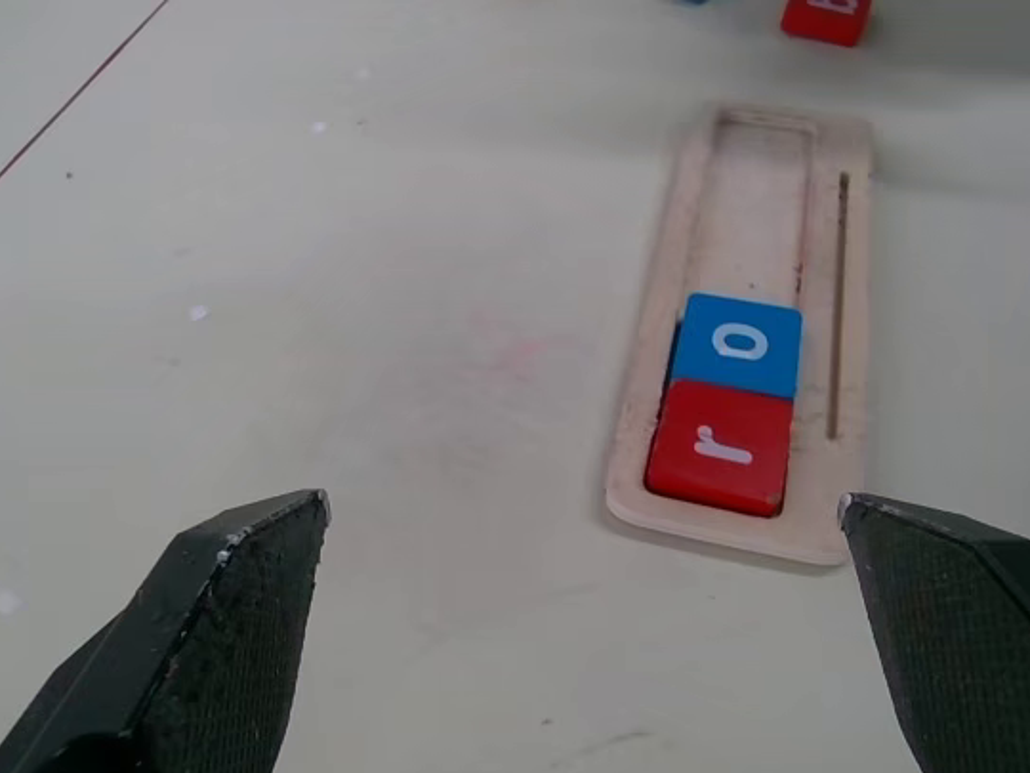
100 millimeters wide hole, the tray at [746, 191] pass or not Yes.
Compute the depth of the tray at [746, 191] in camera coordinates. 9.2 inches.
